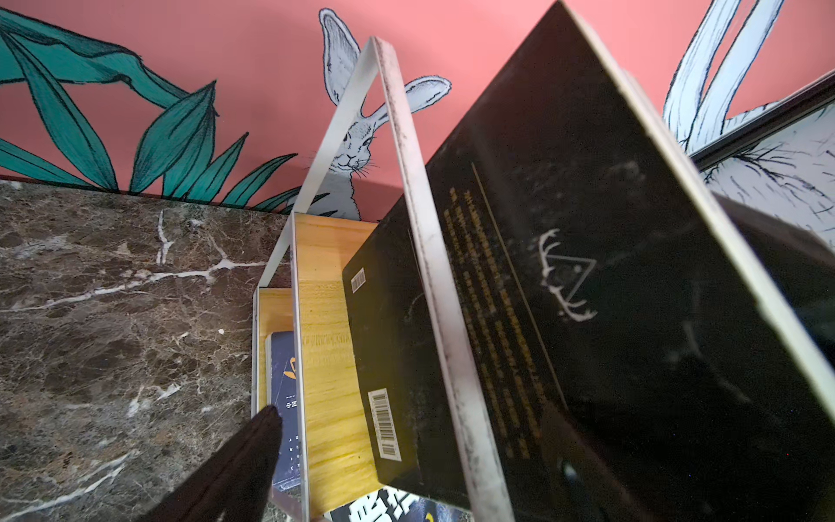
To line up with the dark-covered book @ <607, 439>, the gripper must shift right.
